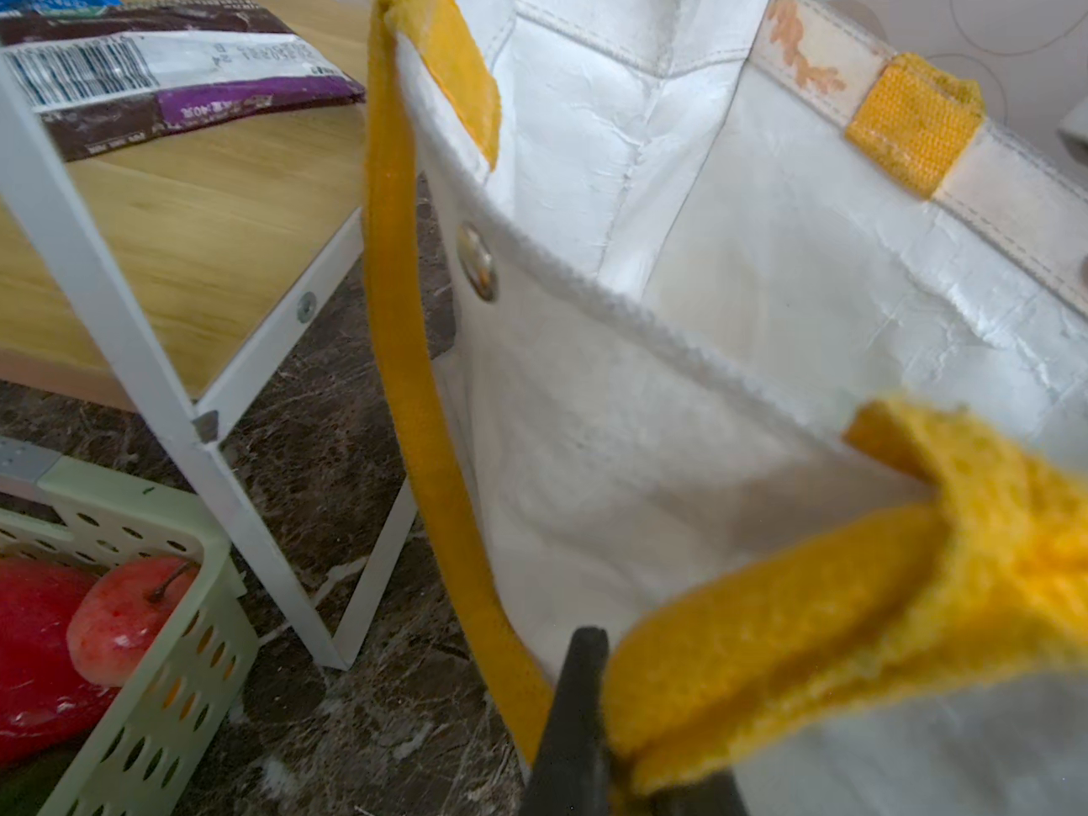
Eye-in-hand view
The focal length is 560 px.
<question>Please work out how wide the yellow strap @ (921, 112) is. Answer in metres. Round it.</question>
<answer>around 0.04 metres</answer>
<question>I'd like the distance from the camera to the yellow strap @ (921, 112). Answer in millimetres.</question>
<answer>around 203 millimetres</answer>
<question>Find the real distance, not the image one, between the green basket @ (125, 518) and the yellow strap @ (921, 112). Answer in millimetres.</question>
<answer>around 295 millimetres</answer>
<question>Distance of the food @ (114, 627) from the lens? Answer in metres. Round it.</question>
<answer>around 0.16 metres</answer>
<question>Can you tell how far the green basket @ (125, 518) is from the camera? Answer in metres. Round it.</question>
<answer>around 0.18 metres</answer>
